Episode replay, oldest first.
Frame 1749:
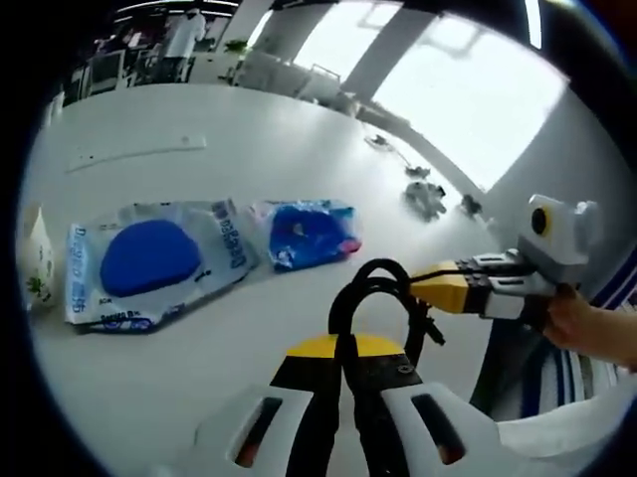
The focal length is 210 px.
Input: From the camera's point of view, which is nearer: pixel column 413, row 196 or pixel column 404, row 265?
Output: Pixel column 404, row 265 is closest.
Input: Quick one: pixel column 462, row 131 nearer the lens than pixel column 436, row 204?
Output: no
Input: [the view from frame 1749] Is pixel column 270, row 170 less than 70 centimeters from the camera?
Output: yes
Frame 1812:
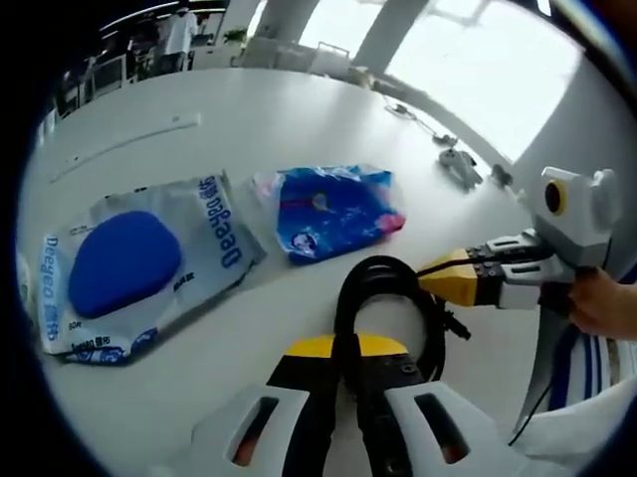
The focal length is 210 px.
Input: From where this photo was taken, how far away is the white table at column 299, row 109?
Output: The camera is 35.1 centimeters from the white table at column 299, row 109.
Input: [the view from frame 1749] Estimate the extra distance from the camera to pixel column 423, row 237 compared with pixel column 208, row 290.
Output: My estimate is 31.0 centimeters.
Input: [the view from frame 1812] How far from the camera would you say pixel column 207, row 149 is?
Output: It's roughly 19.1 centimeters from the lens.
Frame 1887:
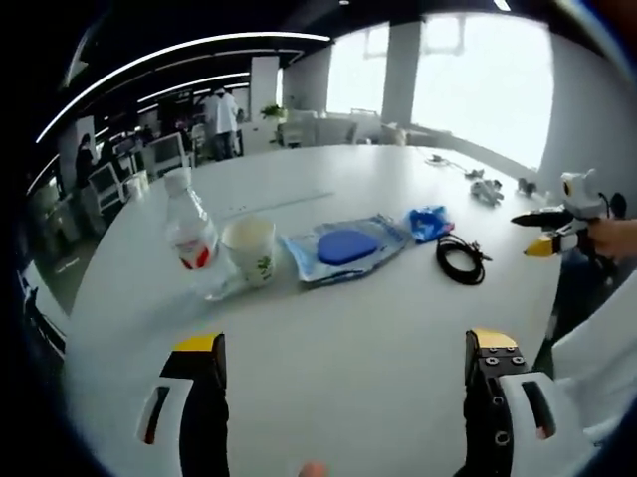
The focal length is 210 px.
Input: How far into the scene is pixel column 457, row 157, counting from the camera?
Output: Looks like 132.7 centimeters.
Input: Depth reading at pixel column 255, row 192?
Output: Maybe 53.8 centimeters.
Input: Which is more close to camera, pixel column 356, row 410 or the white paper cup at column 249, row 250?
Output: It's pixel column 356, row 410.
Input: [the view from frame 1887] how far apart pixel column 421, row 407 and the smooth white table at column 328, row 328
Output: The distance is about 14.4 centimeters.
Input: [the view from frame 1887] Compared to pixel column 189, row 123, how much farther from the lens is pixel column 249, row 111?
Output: Roughly 209.1 centimeters.
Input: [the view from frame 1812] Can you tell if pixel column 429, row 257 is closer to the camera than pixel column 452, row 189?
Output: yes
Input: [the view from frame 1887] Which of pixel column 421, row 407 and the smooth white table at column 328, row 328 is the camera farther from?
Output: It would be the smooth white table at column 328, row 328.
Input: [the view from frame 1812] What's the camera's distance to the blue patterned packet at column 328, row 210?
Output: 18.5 centimeters.
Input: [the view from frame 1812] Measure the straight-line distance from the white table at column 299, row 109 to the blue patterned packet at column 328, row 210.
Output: 29.8 centimeters
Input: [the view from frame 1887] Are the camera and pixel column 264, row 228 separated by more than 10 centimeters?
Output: yes
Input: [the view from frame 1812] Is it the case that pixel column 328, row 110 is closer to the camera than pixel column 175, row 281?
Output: no
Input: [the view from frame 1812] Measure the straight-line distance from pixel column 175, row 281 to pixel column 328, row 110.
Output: That's roughly 45.0 centimeters.
